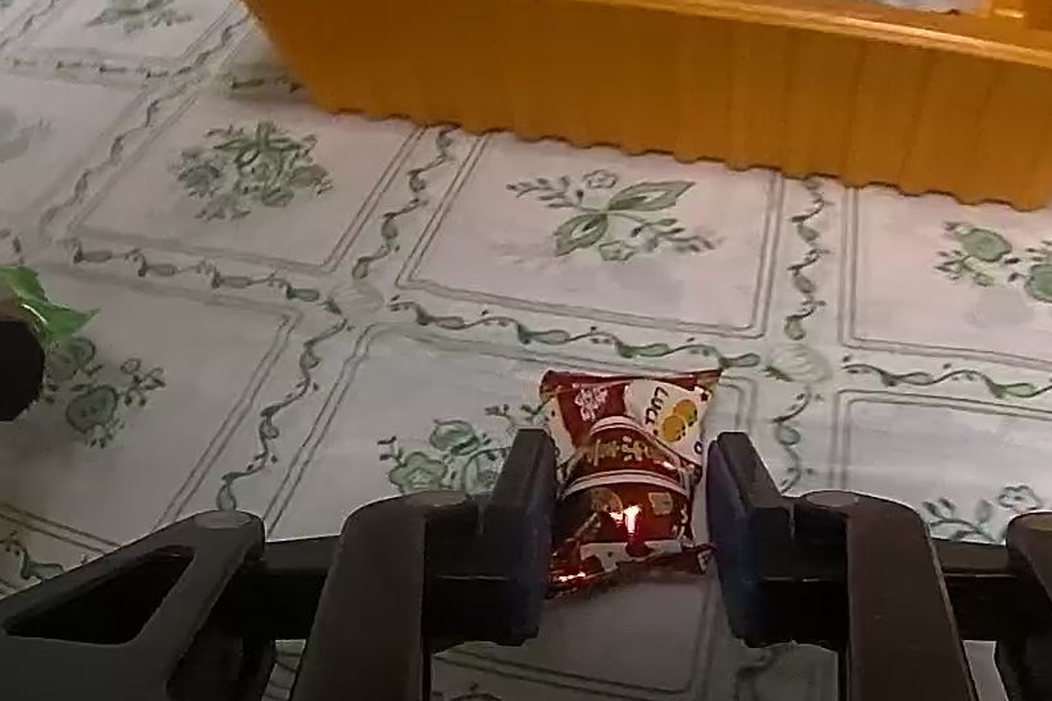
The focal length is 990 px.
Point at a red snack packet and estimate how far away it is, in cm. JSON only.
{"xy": [631, 476], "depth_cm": 13.7}
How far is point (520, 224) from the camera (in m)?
0.24
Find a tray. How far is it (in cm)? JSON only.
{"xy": [701, 85], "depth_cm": 23.8}
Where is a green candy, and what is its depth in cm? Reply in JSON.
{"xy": [19, 297], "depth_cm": 16.1}
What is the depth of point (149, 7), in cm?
34.6
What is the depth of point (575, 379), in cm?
15.1
